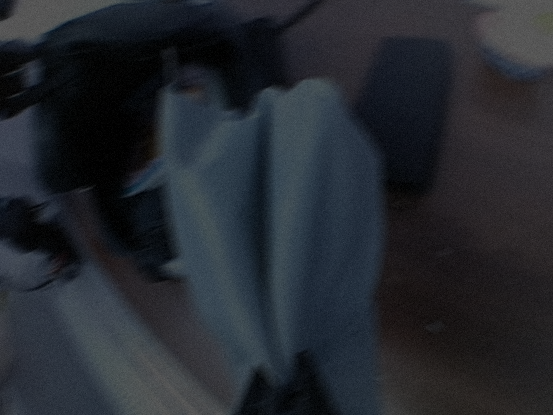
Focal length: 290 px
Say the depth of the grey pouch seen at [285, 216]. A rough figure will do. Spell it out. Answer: Nine centimetres.
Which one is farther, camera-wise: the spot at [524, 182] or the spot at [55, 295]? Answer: The spot at [55, 295].
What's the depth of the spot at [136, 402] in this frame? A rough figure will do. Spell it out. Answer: Twenty-eight centimetres.
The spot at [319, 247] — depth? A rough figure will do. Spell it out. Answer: Nine centimetres.
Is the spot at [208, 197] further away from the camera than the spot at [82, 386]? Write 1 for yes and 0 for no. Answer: 0
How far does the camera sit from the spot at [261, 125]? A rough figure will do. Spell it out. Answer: Ten centimetres.
